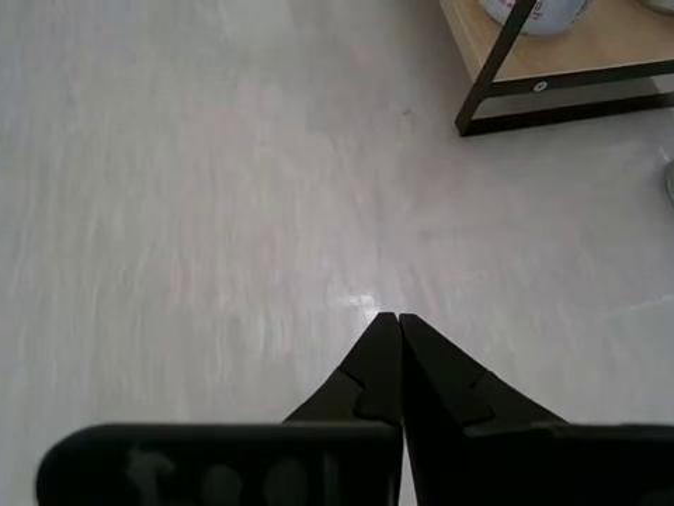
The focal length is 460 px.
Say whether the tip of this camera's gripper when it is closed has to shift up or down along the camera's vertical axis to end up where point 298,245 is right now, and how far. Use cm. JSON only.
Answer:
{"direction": "up", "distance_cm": 2.3}

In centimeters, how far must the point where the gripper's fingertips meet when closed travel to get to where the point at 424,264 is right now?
14.5

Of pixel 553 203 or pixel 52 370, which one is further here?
pixel 553 203

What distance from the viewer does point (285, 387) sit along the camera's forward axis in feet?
0.718

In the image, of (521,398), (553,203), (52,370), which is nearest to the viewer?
(521,398)

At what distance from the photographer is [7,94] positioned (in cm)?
26.6

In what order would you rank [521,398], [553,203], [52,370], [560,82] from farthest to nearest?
[553,203]
[560,82]
[52,370]
[521,398]

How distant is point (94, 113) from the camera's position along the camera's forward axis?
0.267 metres

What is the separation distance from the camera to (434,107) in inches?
11.38

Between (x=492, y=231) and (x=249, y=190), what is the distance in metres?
0.141

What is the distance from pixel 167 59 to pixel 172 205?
0.334 feet

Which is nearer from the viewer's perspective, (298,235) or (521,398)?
(521,398)

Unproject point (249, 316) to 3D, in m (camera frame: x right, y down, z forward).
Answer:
(-0.044, 0.032, 0.231)

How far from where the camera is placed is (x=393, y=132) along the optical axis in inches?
10.99

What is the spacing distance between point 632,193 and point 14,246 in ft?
1.164

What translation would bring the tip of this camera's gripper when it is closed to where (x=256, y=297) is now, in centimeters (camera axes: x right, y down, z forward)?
(-5.6, 0.4, 12.6)

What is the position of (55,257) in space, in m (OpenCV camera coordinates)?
(-0.142, 0.003, 0.234)

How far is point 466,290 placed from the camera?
245 mm

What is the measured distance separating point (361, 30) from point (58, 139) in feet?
0.656

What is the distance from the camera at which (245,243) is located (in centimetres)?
24.5

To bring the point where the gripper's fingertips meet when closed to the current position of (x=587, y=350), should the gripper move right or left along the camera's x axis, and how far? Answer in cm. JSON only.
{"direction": "right", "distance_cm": 12.0}

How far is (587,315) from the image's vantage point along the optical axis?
0.804 feet

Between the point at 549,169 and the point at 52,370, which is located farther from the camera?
the point at 549,169

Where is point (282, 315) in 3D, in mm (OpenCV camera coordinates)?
(-27, 32, 232)

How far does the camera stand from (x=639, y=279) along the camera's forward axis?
25.6 cm

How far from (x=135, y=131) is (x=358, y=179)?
0.131 m

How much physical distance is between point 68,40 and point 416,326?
0.984 ft
